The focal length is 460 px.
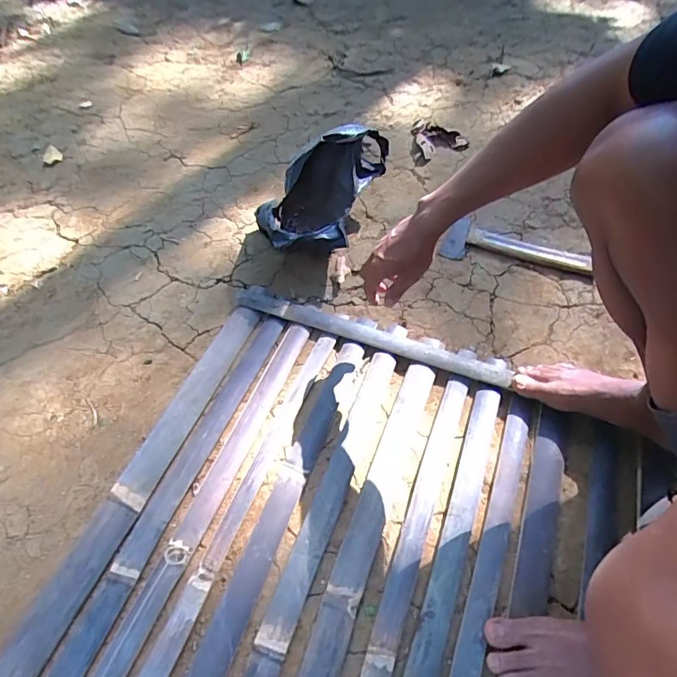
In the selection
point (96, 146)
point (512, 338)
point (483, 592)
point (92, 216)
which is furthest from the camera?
point (96, 146)

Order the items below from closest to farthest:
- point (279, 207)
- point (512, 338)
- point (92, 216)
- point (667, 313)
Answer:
point (667, 313) < point (512, 338) < point (279, 207) < point (92, 216)

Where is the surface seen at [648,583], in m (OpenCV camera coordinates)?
(0.126, 0.100, 0.189)

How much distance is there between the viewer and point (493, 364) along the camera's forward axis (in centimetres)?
71.1

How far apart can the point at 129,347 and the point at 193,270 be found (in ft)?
0.606

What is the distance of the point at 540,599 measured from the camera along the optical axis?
1.775 ft

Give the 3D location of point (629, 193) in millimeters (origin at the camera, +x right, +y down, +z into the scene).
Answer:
(210, -104, 334)

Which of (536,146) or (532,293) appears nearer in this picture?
(536,146)

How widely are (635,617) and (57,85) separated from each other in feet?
5.578

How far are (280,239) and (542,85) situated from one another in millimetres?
910

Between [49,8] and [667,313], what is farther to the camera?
[49,8]

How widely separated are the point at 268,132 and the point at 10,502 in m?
0.921

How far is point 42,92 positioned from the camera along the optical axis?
1292mm

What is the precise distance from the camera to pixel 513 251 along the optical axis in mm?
864

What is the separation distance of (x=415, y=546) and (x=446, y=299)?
1.366 ft

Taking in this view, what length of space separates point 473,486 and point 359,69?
1119mm

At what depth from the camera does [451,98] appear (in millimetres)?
1184

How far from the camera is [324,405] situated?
0.690 metres

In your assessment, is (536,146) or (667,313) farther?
(536,146)

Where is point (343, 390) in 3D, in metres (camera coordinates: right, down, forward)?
(0.008, 0.078, 0.699)

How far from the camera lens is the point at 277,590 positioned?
54.1cm

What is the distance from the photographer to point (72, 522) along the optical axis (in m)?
0.612

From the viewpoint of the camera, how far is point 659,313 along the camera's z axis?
1.226 feet
